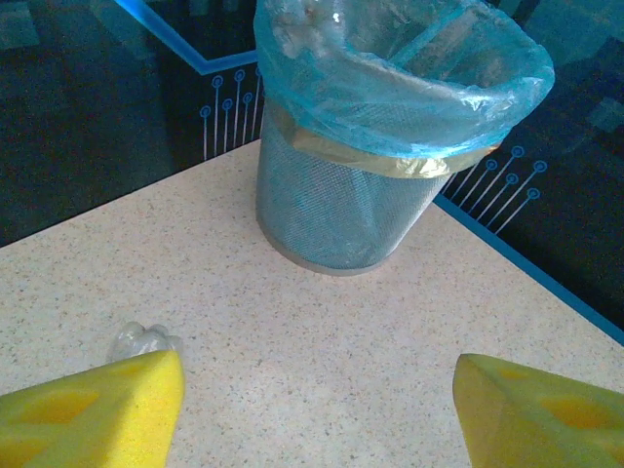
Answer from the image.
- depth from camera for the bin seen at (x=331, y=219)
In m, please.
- About 0.42 m from the camera.
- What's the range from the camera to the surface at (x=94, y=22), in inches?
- The depth is 13 in.
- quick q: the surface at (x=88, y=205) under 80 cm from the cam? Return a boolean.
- True
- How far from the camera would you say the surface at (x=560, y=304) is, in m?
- About 0.55 m.
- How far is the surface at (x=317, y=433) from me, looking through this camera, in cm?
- Approximately 37 cm.
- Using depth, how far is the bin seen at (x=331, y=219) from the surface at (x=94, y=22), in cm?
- 29 cm
